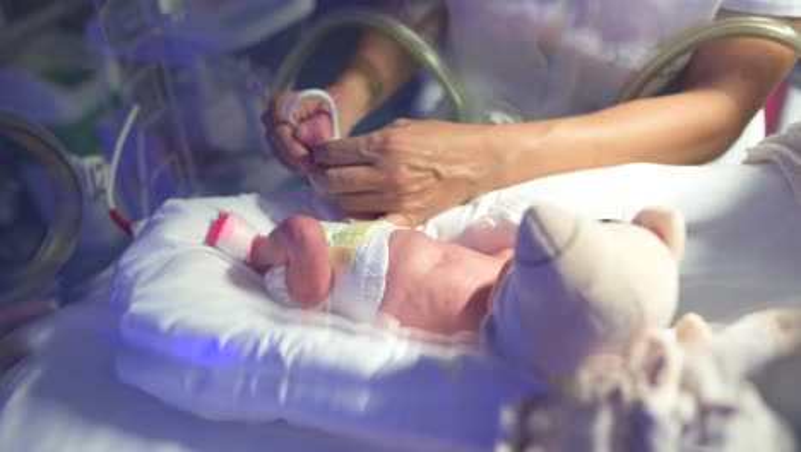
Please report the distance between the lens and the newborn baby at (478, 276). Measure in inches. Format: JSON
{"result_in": 33.6}
